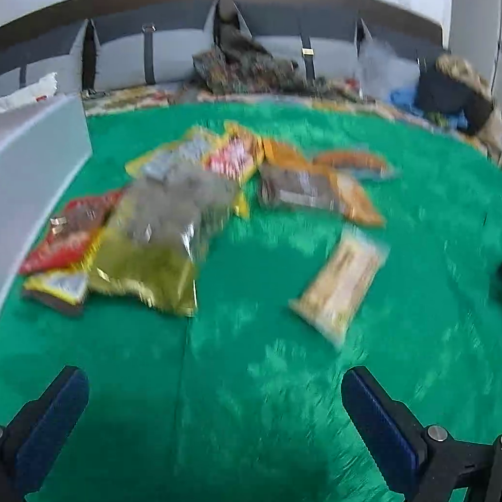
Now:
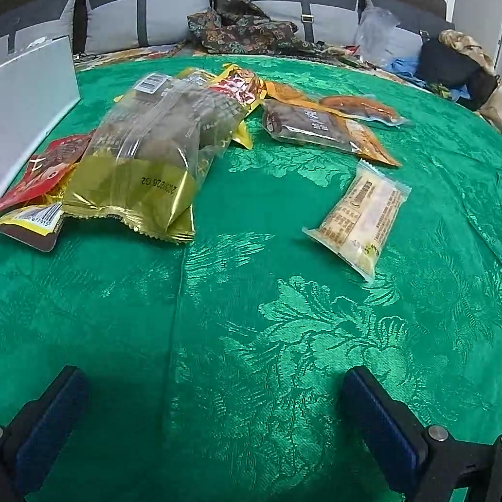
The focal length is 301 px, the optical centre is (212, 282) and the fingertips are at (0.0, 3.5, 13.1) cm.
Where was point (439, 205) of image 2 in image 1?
[418, 260]
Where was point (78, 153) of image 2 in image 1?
[96, 222]
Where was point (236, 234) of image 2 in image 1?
[232, 305]
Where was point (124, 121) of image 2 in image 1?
[137, 207]
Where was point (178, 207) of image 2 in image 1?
[183, 288]
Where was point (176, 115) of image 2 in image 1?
[180, 203]
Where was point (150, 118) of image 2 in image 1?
[159, 205]
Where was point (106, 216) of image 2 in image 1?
[126, 293]
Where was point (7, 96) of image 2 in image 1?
[29, 161]
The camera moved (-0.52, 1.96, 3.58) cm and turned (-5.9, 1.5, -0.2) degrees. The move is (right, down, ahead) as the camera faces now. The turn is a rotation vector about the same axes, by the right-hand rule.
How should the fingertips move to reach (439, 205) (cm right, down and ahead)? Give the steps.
Match in image 1: (418, 260)
Lens distortion: too large to triangulate
Depth ≈ 17.8 cm
Right of the camera ≈ 17.5 cm
Down from the camera ≈ -6.0 cm
Offset = (right, down, depth) - fingertips = (17.5, -6.0, 17.8) - (0.0, 3.5, 13.1) = (17.5, -9.5, 4.7) cm
Would closing now pinch that exact spot? no
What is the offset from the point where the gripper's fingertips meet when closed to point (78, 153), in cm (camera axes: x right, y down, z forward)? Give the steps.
Match in image 1: (96, 222)
Lens distortion: too large to triangulate
Depth ≈ 18.8 cm
Right of the camera ≈ -9.8 cm
Down from the camera ≈ -9.4 cm
Offset = (right, down, depth) - fingertips = (-9.8, -9.4, 18.8) - (0.0, 3.5, 13.1) = (-9.8, -12.9, 5.7) cm
Would closing now pinch that exact spot? no
